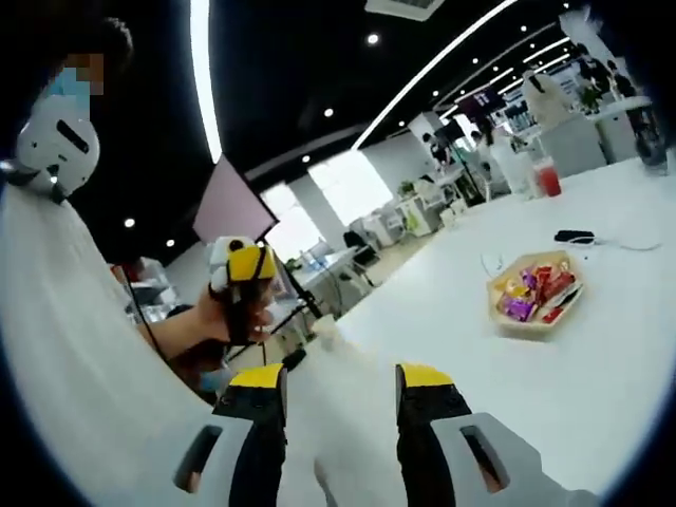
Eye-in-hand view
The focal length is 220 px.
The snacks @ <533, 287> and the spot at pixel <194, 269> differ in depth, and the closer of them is the snacks @ <533, 287>.
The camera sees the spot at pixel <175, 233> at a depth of 3.45 m.
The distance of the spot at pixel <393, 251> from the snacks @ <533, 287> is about 4.19 m.
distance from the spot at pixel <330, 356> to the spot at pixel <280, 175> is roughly 5.10 m
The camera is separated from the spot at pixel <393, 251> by 4.42 m.
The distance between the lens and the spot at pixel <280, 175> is 4.91 m.
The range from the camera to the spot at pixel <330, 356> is 0.59 m.
